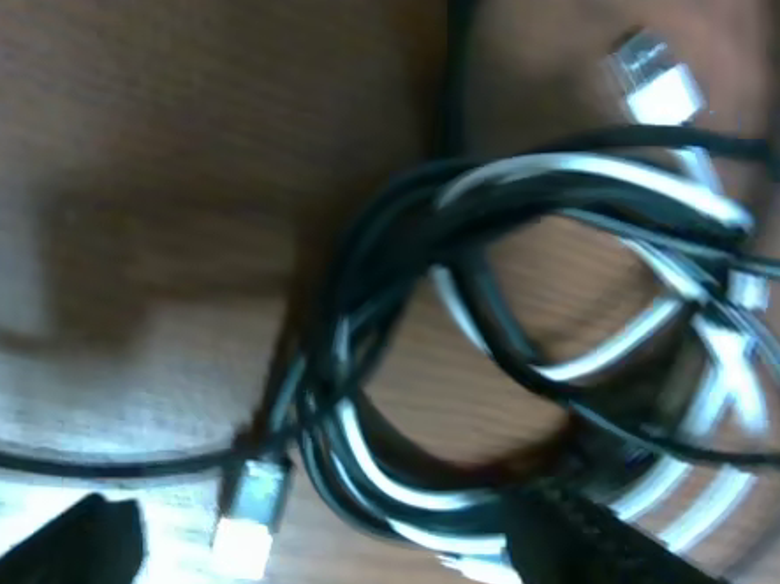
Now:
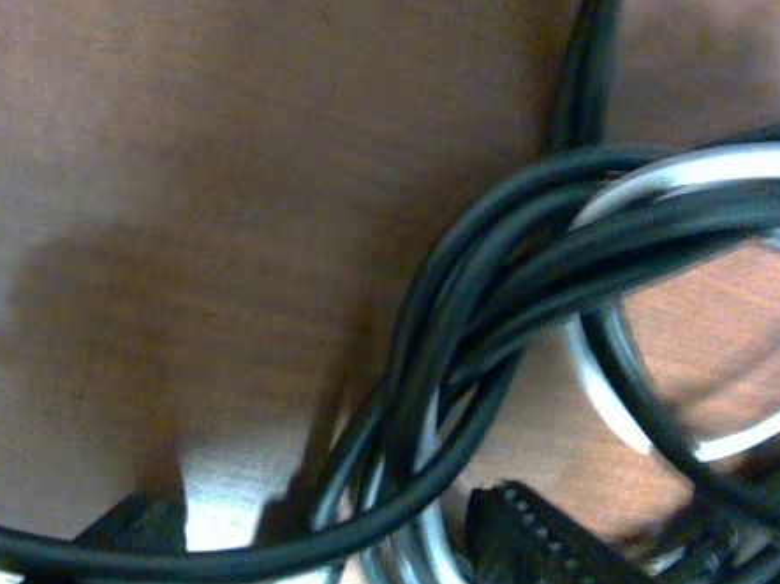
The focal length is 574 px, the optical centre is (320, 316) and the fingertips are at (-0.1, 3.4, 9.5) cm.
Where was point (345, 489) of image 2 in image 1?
[293, 408]
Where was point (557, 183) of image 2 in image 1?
[428, 180]
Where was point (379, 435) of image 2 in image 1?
[314, 364]
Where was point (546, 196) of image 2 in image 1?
[419, 189]
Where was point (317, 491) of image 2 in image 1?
[271, 407]
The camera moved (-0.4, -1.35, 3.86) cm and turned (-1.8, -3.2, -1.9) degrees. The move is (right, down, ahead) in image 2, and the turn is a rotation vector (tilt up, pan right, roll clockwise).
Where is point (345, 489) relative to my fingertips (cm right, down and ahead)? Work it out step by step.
Match in image 1: (293, 408)
Lens distortion: small
Corrected for the turn = (293, 408) rotated by (1.8, 3.2, 1.9) degrees = (322, 389)
Parallax in y = 389 − 489 = -100 px
Pixels from centre = 389 − 316 = 73 px
Depth = (focal length × move down − pixels from centre × move ahead) / parallax = (574 × (-1.35) − 73 × 3.86) / (-100) = (-774.9 − 281.78) / (-100) = -1056.68 / (-100) = 10.6 cm
Right of the camera = (x − centre x) × depth / focal length = (345 − 320) × 10.6 / 574 = 0.5 cm
Down from the camera = (y − centre y) × depth / focal length = (489 − 316) × 10.6 / 574 = 3.2 cm
From the fingertips = (right, down, depth) − fingertips = (0.5, 3.2, 10.6) − (-0.1, 3.4, 9.5) = (0.6, -0.2, 1.1) cm
Would the fingertips close on that exact spot? maybe
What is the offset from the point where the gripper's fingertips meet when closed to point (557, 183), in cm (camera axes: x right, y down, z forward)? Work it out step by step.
Match in image 1: (428, 180)
Lens distortion: small
Corrected for the turn = (428, 180) rotated by (1.8, 3.2, 1.9) degrees = (467, 163)
Parallax in x = 467 − 557 = -90 px
Pixels from centre = 467 − 320 = 147 px
Depth = (focal length × move right − pixels from centre × move ahead) / parallax = (574 × (-0.4) − 147 × 3.86) / (-90) = (-229.6 − 567.42) / (-90) = -797.02 / (-90) = 8.9 cm
Right of the camera = (x − centre x) × depth / focal length = (557 − 320) × 8.9 / 574 = 3.7 cm
Down from the camera = (y − centre y) × depth / focal length = (183 − 316) × 8.9 / 574 = -2.1 cm
From the fingertips = (right, down, depth) − fingertips = (3.7, -2.1, 8.9) − (-0.1, 3.4, 9.5) = (3.8, -5.5, -0.6) cm
Would the fingertips close on that exact spot? no
